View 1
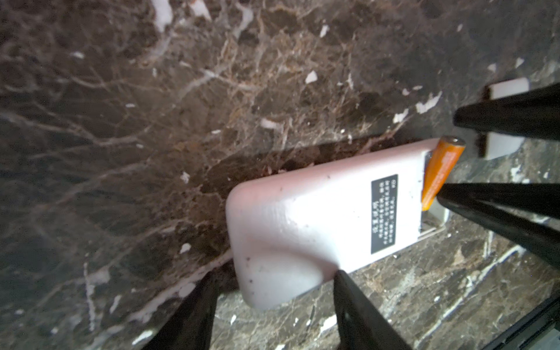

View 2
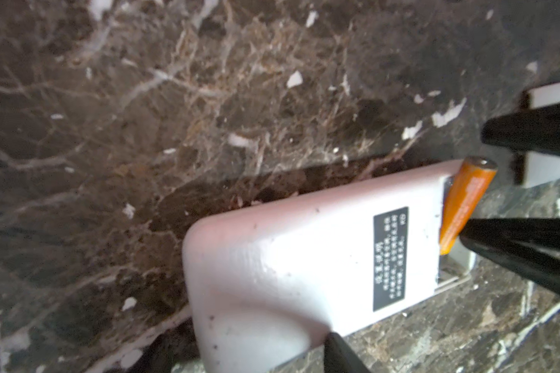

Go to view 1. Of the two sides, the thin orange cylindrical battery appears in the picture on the right.
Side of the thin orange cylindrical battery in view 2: right.
